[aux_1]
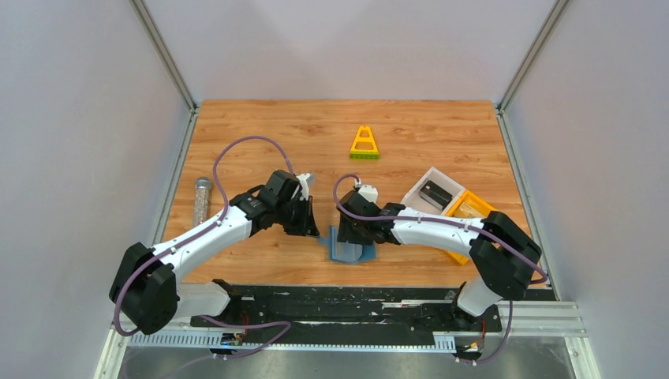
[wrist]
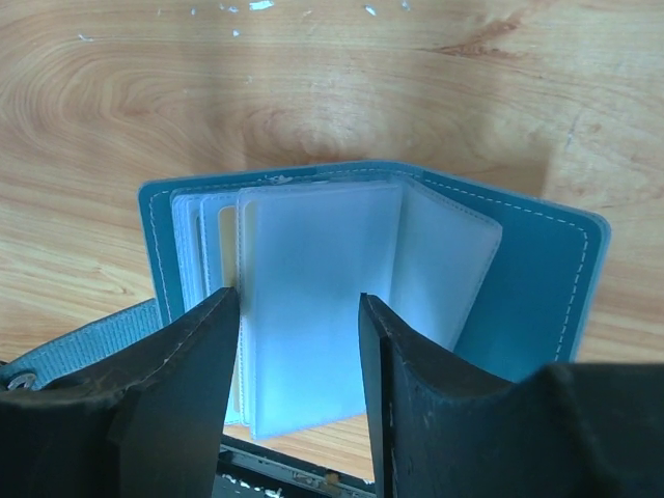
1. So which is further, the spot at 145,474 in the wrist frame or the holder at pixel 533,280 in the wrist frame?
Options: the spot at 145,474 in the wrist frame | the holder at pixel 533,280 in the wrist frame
the holder at pixel 533,280 in the wrist frame
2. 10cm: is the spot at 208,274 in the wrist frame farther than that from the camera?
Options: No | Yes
Yes
